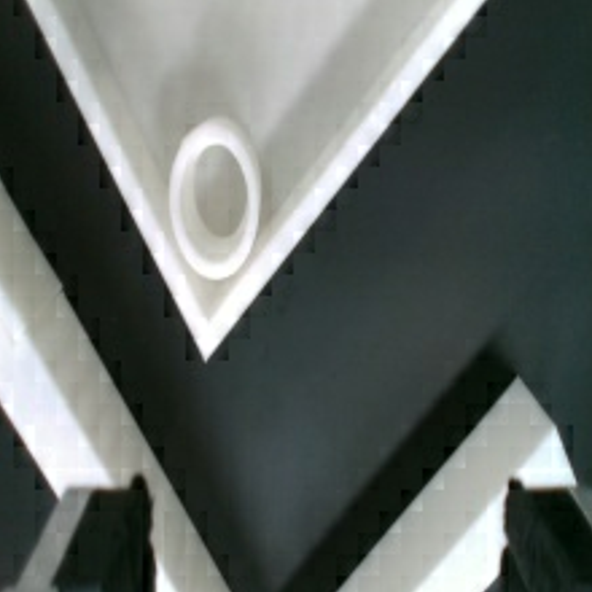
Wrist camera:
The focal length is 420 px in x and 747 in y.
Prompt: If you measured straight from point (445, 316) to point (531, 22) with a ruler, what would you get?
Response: Roughly 7.7 centimeters.

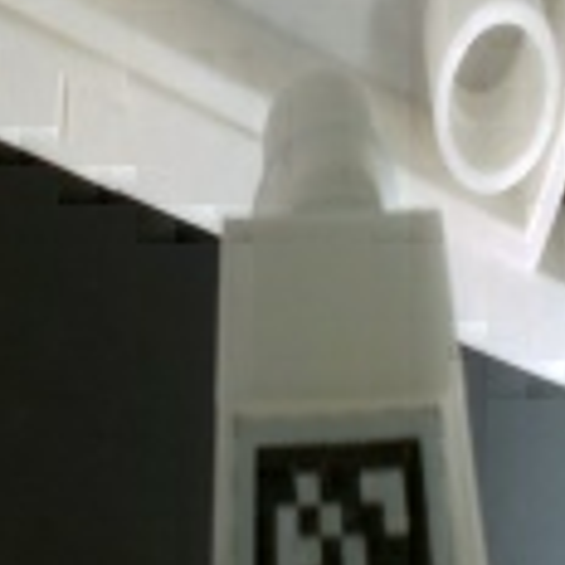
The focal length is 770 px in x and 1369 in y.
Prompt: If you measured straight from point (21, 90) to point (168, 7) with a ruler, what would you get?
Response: Roughly 4.1 centimeters.

